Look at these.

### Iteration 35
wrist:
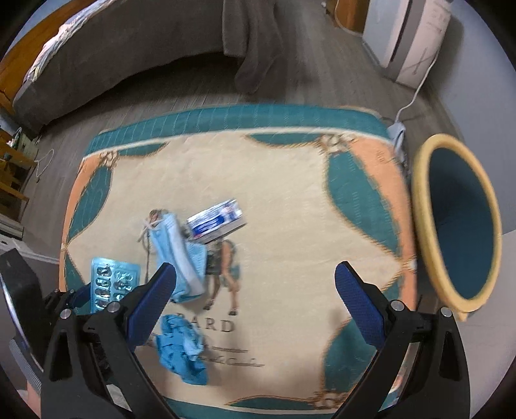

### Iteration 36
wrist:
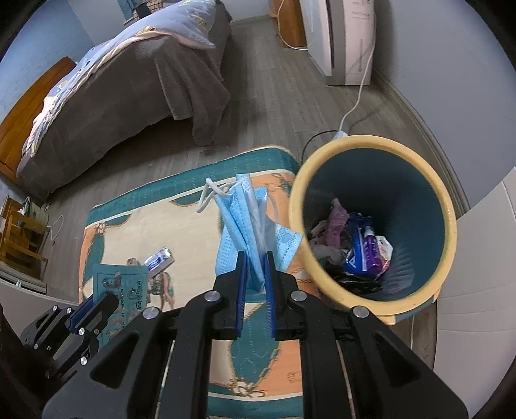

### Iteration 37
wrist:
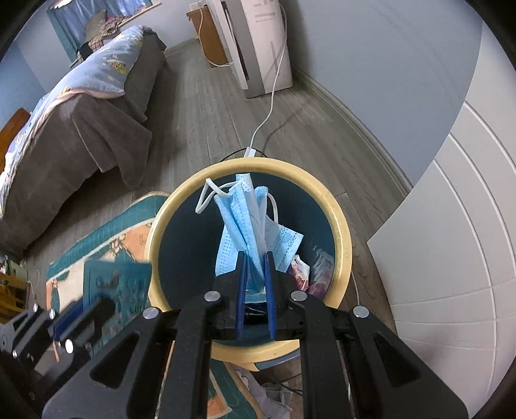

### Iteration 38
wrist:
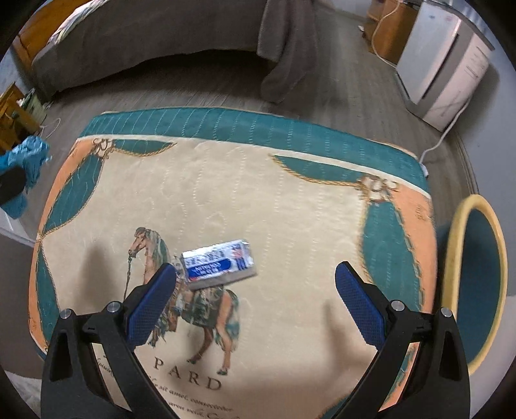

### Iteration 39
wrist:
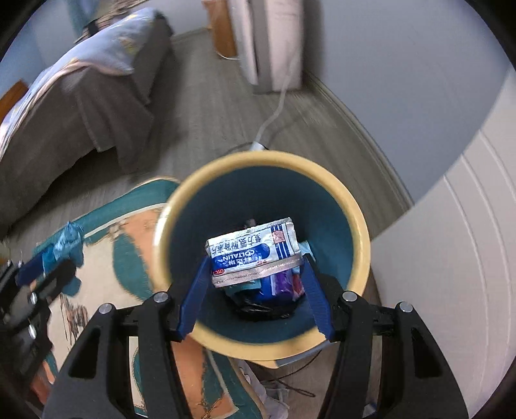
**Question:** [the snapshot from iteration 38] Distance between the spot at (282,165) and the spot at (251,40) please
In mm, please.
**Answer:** 480 mm

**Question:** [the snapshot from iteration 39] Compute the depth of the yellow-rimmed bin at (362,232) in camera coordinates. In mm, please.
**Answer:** 210 mm

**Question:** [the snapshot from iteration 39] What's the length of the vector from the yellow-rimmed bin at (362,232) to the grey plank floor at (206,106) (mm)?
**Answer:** 844 mm

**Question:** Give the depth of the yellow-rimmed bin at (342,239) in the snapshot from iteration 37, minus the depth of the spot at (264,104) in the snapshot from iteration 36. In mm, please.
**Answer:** -571 mm

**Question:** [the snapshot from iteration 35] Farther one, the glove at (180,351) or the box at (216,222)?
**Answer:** the box

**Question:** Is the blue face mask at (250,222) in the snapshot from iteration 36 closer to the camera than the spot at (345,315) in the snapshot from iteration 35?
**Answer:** yes

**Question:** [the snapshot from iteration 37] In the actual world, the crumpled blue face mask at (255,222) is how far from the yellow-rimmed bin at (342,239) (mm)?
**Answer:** 124 mm

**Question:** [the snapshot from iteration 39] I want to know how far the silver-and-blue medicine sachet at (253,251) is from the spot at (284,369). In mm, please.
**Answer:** 418 mm

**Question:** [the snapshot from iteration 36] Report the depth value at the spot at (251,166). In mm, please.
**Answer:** 319 mm

